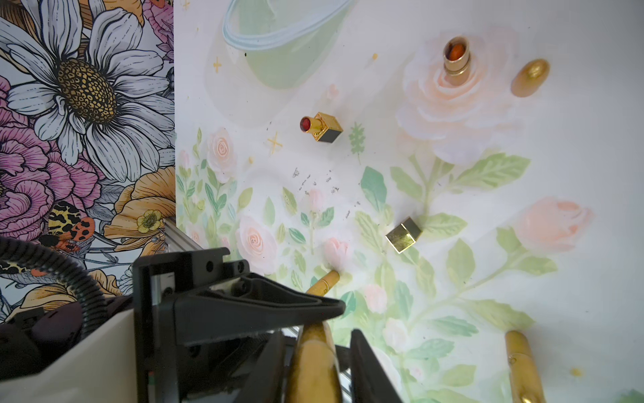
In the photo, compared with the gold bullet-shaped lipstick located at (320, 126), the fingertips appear lower.
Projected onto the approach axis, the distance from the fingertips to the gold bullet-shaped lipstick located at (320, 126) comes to 21.0 cm.
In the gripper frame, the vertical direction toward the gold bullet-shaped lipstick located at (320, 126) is up.
